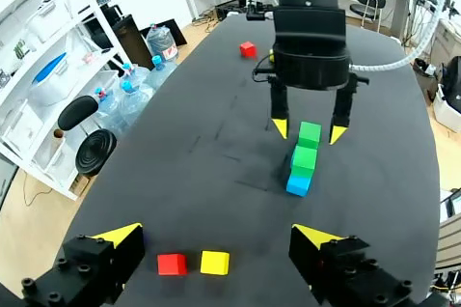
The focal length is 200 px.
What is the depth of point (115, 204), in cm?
34.3
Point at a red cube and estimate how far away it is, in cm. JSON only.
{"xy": [173, 264], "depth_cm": 24.2}
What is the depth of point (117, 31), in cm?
136.9
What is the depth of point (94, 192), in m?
0.369
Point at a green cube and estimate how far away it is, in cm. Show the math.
Pixel: (304, 163)
Opposite edges: (301, 176), (307, 148)
Size in pixels = sqrt((307 - 301)^2 + (176 - 148)^2) = 29 px
Actual size ≈ 3.7 cm
Distance = focal length * actual size / size in pixels = 200 * 3.7 / 29 = 25.5 cm
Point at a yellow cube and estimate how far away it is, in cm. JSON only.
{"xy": [213, 264], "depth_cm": 23.2}
